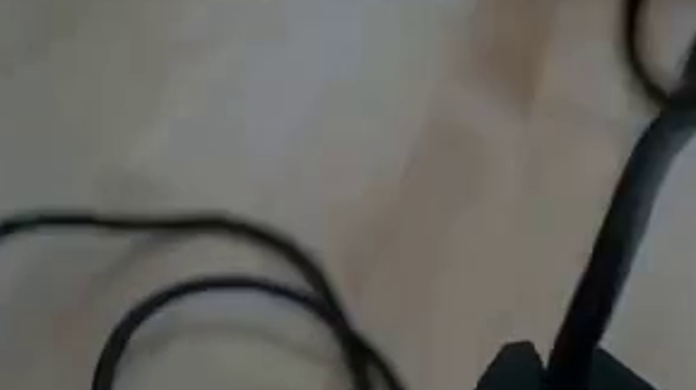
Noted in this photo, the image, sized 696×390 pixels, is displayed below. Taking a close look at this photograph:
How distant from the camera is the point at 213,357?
21.9 cm

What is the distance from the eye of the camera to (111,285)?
228 mm

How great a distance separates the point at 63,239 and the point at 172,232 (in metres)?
0.029

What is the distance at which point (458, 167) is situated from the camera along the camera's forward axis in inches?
11.93

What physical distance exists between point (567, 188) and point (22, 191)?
0.194 metres

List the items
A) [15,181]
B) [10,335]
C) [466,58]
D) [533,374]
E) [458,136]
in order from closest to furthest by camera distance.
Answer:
[533,374] → [10,335] → [15,181] → [458,136] → [466,58]

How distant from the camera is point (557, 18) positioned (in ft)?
1.342

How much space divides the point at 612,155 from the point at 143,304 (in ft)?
0.697

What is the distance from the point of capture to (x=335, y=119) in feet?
0.997

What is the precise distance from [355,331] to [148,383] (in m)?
0.060

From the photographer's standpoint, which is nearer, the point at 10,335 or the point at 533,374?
the point at 533,374

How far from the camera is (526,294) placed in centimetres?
26.6

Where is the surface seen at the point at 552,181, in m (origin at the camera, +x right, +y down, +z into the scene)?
(0.084, -0.006, 0.312)

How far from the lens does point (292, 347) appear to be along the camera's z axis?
0.747 ft

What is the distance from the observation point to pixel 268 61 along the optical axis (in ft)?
1.039

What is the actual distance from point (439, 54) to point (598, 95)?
0.268 feet

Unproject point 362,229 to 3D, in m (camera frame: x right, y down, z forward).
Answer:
(0.006, 0.012, 0.267)

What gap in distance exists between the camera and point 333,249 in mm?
258

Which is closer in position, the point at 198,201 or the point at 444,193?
the point at 198,201

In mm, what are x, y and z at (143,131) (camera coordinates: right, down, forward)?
(-65, -20, 273)

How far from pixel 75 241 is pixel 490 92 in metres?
0.185

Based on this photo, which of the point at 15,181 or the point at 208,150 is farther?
the point at 208,150

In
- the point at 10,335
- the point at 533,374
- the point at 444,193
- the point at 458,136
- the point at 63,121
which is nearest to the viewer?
the point at 533,374
